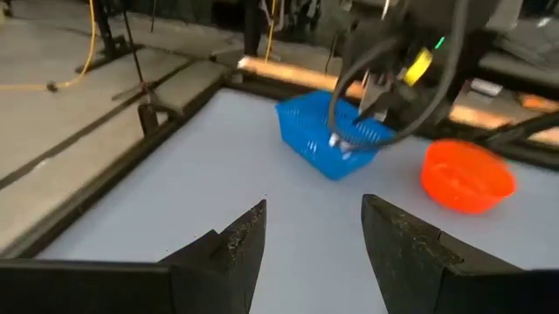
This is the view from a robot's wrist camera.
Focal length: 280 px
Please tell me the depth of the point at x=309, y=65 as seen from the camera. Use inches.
I'd say 100.1 inches.

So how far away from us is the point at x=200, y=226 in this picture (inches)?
It's roughly 13.1 inches from the lens.

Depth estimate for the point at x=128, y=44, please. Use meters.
2.601 meters.

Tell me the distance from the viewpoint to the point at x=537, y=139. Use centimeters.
Depth: 51.3 centimeters.

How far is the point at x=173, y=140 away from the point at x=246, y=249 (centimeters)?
roughly 40.7 centimeters

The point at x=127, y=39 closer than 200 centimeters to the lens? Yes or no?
No.

